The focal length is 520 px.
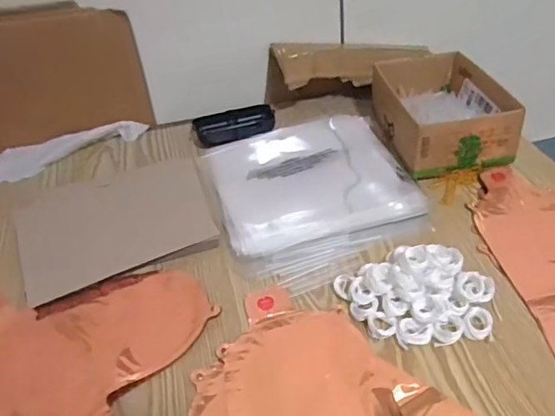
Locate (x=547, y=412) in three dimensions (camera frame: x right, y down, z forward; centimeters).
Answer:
(19.7, 14.9, 37.4)

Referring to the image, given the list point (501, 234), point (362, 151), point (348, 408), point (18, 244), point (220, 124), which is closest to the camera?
point (348, 408)

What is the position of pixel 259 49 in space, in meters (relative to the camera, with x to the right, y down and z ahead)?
(-0.028, -0.245, 0.804)

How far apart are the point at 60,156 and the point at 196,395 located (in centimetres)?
44.5

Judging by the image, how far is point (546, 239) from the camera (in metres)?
0.508

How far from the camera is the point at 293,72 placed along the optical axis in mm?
719

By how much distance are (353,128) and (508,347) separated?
346 millimetres

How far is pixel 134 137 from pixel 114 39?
0.134 m

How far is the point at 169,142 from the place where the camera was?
0.726m

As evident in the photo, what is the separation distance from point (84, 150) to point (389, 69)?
1.441 ft

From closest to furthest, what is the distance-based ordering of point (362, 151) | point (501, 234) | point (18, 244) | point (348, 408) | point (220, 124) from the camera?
point (348, 408) → point (501, 234) → point (18, 244) → point (362, 151) → point (220, 124)

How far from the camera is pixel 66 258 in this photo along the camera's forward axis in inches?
21.63

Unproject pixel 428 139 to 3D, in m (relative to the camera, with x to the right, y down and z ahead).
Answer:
(0.165, -0.075, 0.564)

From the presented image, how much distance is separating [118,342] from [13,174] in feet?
1.178

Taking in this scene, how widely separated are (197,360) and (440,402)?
0.196 m

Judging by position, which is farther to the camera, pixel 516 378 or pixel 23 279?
pixel 23 279

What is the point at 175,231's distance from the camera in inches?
22.54

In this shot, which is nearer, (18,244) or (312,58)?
(18,244)

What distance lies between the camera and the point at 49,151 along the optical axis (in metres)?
0.718

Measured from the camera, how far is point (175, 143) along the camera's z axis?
72.3cm

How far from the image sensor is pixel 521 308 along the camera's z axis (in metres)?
0.445

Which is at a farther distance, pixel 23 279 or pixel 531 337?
pixel 23 279

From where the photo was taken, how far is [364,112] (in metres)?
0.752
